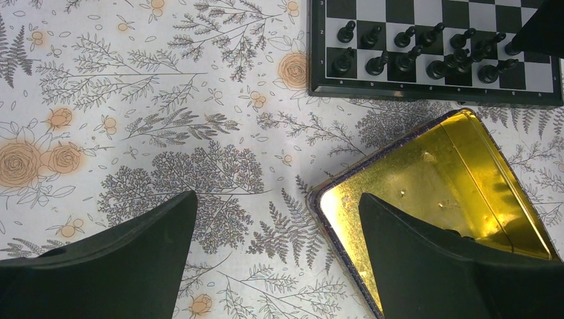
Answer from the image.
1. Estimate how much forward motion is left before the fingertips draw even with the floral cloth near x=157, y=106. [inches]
Projected onto the approach axis, the distance from the fingertips to the floral cloth near x=157, y=106 comes to 5.5 in.
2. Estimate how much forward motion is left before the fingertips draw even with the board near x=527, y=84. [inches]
Projected onto the approach axis, the distance from the fingertips to the board near x=527, y=84 comes to 7.1 in.
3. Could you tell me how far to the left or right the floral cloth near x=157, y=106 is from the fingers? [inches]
The off-center distance of the floral cloth near x=157, y=106 from the gripper centerline is 4.8 in to the left.
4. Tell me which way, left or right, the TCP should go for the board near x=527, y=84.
With respect to the fingers, the board near x=527, y=84 is located on the right.
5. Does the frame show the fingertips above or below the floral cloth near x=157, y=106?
In the frame, the fingertips are below the floral cloth near x=157, y=106.
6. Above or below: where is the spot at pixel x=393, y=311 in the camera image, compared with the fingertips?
The spot at pixel x=393, y=311 appears below the fingertips in the camera image.
